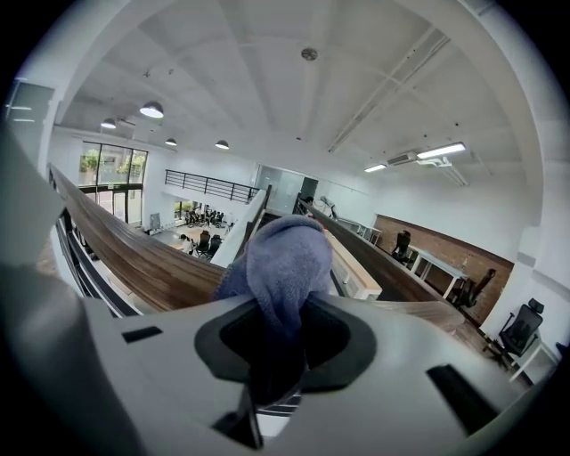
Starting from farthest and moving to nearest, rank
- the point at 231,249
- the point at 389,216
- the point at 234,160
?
the point at 234,160 → the point at 389,216 → the point at 231,249

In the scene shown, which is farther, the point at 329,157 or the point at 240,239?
the point at 329,157

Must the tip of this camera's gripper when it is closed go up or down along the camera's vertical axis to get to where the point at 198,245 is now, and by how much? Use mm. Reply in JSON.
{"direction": "down", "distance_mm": 1019}

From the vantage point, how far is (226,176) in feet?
20.482

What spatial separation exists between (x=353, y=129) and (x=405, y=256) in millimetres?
3779

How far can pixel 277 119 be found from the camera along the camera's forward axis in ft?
13.495

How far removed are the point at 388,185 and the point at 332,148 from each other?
2.925 meters

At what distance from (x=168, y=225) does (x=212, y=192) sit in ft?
14.820

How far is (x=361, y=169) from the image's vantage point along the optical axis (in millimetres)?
5532

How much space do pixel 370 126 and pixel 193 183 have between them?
800.3 cm

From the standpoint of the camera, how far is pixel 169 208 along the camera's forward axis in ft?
23.453

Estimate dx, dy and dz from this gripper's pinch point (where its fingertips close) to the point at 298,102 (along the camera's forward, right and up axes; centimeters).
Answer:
(283.6, 34.8, 337.2)

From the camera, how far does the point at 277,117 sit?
3.952 m

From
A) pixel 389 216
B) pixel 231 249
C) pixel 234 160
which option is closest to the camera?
pixel 231 249

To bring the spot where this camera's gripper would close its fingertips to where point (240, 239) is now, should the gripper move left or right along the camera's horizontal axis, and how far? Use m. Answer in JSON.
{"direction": "left", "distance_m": 1.396}

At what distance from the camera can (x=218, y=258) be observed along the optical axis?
2.712 m

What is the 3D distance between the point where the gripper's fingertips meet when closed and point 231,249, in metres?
3.639

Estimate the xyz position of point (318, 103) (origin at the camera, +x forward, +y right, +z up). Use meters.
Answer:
(2.768, 0.835, 3.137)

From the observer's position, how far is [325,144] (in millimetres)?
5115

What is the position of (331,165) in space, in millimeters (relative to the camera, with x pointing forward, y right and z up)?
(5599, 2040, 2638)

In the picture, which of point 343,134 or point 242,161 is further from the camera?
point 242,161

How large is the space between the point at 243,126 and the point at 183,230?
7.578 metres

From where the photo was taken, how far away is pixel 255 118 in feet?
14.251

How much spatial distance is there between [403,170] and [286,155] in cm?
479.2

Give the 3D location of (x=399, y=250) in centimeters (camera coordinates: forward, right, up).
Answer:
(291.5, 299.8, -71.5)

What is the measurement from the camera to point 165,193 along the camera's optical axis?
256.24 inches

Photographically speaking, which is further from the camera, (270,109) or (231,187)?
(231,187)
